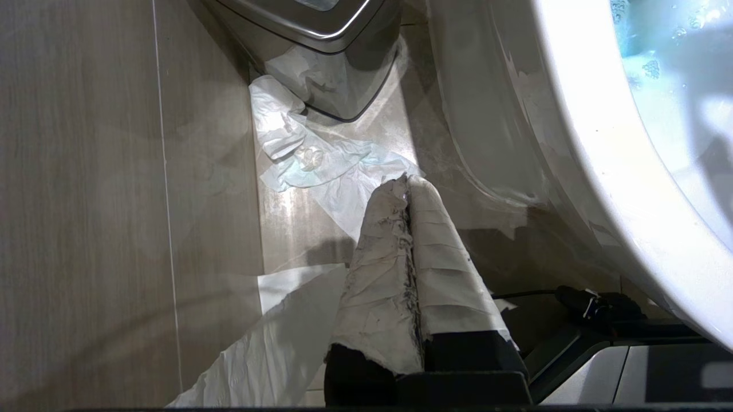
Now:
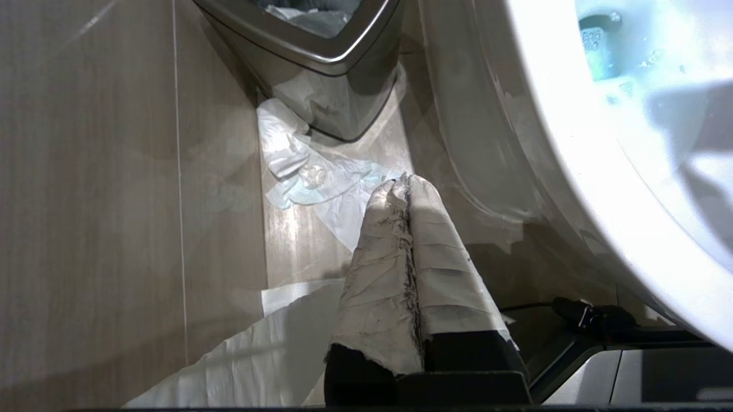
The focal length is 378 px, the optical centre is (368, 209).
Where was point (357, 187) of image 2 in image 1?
[356, 170]
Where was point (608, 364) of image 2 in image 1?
[614, 361]
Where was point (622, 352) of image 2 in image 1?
[629, 348]
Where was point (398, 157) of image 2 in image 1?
[399, 137]
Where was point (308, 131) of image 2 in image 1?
[304, 110]
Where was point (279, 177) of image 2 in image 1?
[274, 159]
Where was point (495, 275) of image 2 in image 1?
[497, 260]
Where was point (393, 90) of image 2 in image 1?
[393, 66]
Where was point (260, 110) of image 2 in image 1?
[252, 87]
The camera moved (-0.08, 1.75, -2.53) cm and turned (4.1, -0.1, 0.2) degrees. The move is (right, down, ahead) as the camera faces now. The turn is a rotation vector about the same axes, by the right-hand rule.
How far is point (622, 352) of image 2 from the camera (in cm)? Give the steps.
Match in image 1: (629, 348)
Lens distortion: small
With the camera's turn undone = (629, 348) rotated by (-4.1, 0.1, -0.2) degrees = (638, 379)
Parallax in y = 379 − 352 = 27 px
Pixels from centre = 379 − 209 = 170 px
Depth = (focal length × move down − pixels from centre × move ahead) ÷ parallax = (378 × 1.75 − 170 × (-2.53)) ÷ 27 = (661.5 − (-430.1)) ÷ 27 = 1091.6 ÷ 27 = 40.4 cm
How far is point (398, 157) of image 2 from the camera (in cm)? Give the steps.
Match in image 1: (399, 137)
Lens distortion: small
With the camera's turn undone = (399, 137) rotated by (-4.1, 0.1, -0.2) degrees = (399, 165)
Parallax in y = 165 − 157 = 8 px, too small to triangulate
Estimated depth ≈ 71.1 cm
